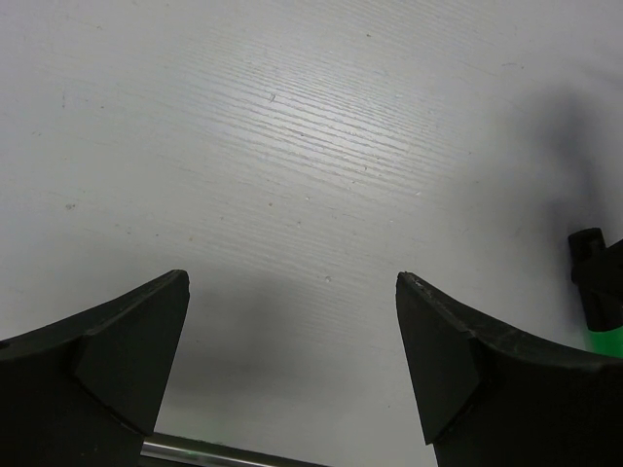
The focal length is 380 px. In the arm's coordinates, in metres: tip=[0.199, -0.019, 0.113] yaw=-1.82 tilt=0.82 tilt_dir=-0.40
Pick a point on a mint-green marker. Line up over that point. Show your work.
Mint-green marker: pixel (587, 243)
Spot straight below the gripper: (272, 250)
Gap right in the image: about 0.220 m
Gap up in the image: about 0.003 m
Image right, in the arm's axes = (cos(yaw), sin(yaw)) = (cos(-1.82), sin(-1.82)) = (-0.247, -0.969)
Image up, in the arm's axes = (-sin(yaw), cos(yaw)) = (0.969, -0.247)
Move = gap right * image right + gap up * image up = 0.220 * (-0.247, -0.969) + 0.003 * (0.969, -0.247) = (-0.051, -0.214) m
Goal = tip + move = (0.199, -0.019) + (-0.051, -0.214) = (0.148, -0.233) m
Distance to move = sqrt((-0.051)^2 + (-0.214)^2) = 0.220 m
Lined up before moving (within 0.02 m)? 0.220 >= 0.02, so no
